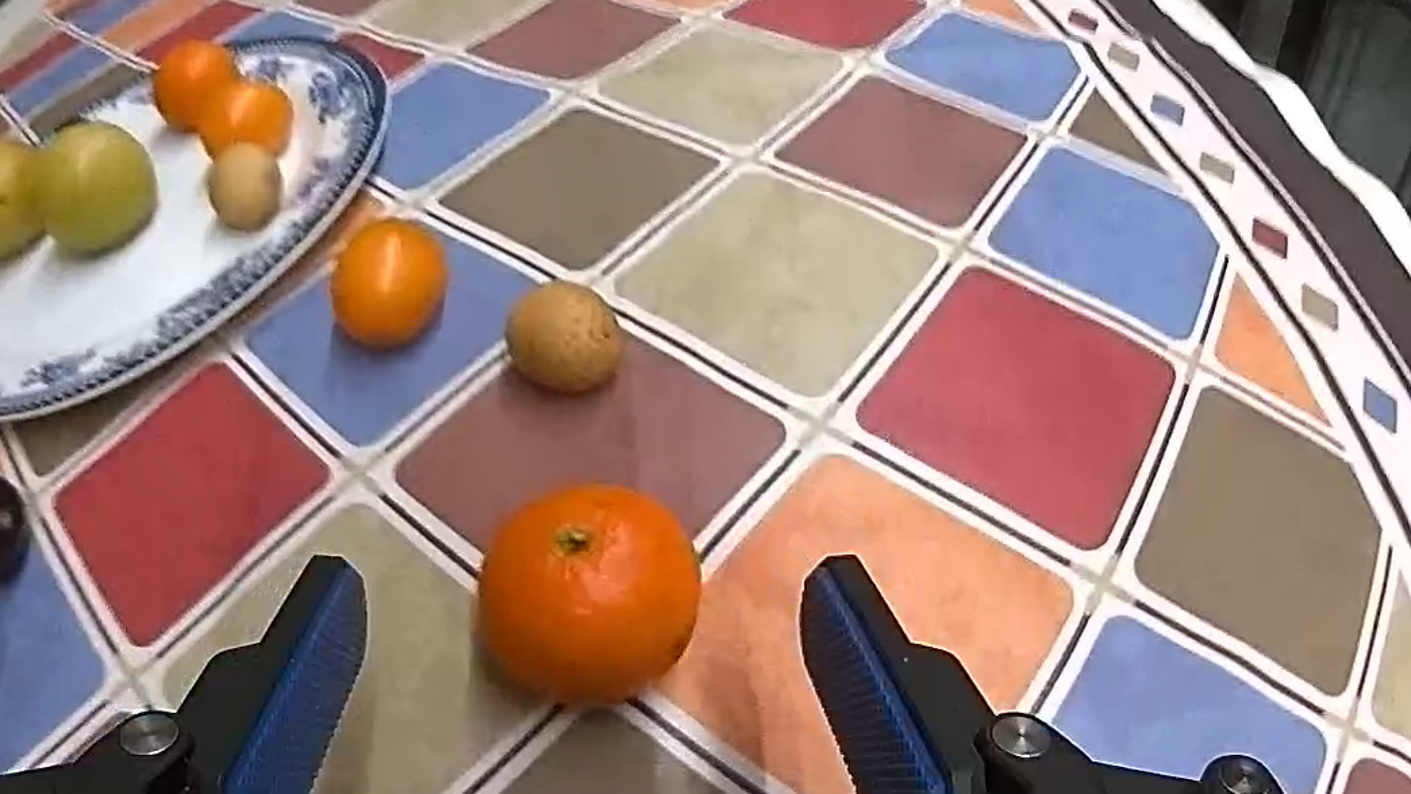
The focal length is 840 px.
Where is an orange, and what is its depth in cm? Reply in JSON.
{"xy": [588, 575], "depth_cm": 13.5}
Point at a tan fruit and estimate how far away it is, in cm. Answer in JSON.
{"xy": [566, 337], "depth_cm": 18.8}
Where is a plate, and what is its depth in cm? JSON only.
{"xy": [41, 332], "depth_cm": 24.7}
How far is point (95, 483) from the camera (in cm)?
20.3
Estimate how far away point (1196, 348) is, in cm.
18.0
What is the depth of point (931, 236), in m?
0.220
